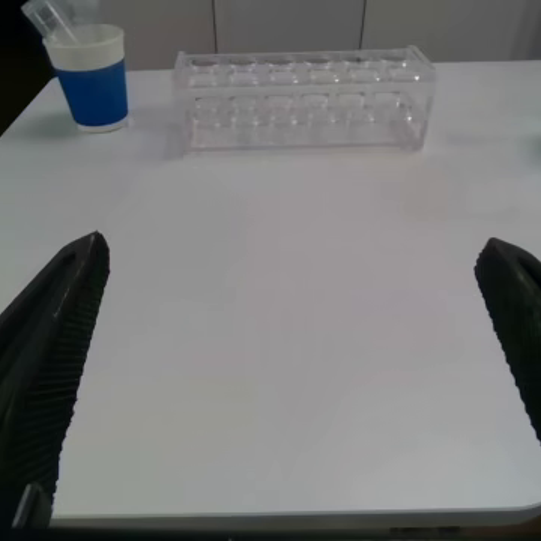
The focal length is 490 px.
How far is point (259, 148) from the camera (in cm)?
47.6
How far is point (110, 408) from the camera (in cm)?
25.8
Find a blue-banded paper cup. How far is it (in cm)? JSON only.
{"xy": [86, 62], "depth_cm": 46.3}
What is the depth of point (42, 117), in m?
0.548
